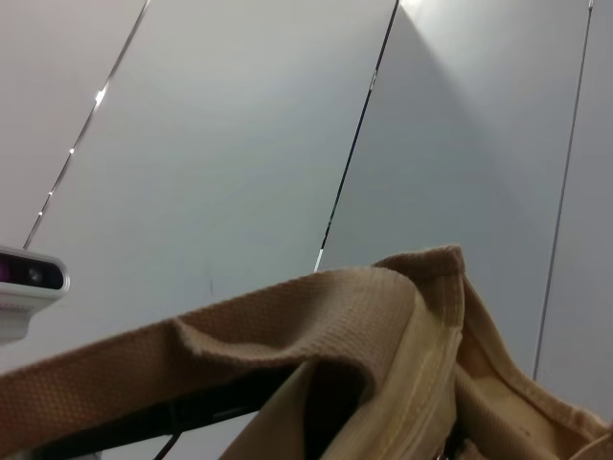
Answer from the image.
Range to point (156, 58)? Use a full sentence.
Point (156, 58) is at a depth of 0.770 m.
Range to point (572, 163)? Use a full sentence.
Point (572, 163) is at a depth of 0.652 m.
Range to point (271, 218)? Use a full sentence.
Point (271, 218) is at a depth of 0.863 m.
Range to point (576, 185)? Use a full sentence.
Point (576, 185) is at a depth of 0.638 m.
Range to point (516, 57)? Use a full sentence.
Point (516, 57) is at a depth of 0.783 m.
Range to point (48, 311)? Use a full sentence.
Point (48, 311) is at a depth of 0.671 m.
